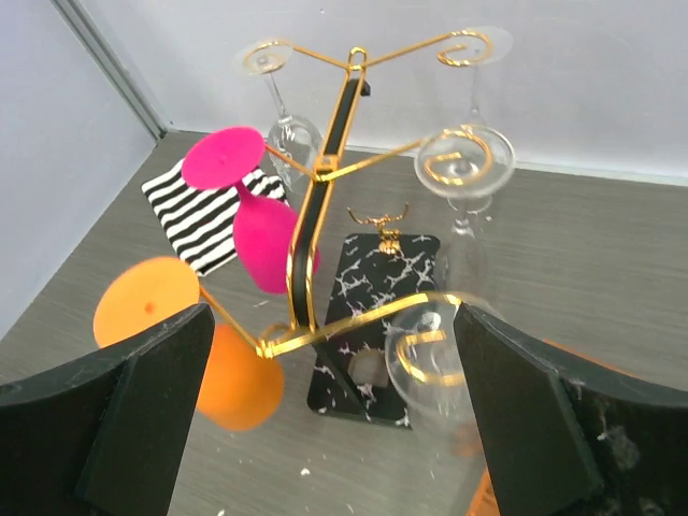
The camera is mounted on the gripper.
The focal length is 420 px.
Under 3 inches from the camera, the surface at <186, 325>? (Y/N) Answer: N
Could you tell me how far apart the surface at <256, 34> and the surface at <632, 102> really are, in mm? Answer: Somewhere around 548 millimeters.
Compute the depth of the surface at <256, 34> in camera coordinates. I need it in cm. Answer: It's about 66.6 centimeters away.
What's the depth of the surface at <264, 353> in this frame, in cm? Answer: About 25.1 centimeters from the camera.
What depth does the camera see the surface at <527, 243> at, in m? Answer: Around 0.579 meters.
